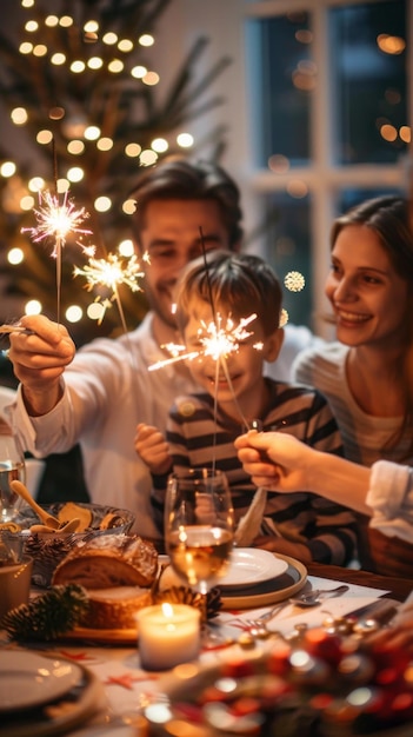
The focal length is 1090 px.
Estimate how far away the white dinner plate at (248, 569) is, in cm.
152.2
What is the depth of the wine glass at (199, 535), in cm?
130.6
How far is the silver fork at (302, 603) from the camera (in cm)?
143.8
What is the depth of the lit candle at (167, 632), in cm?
123.8
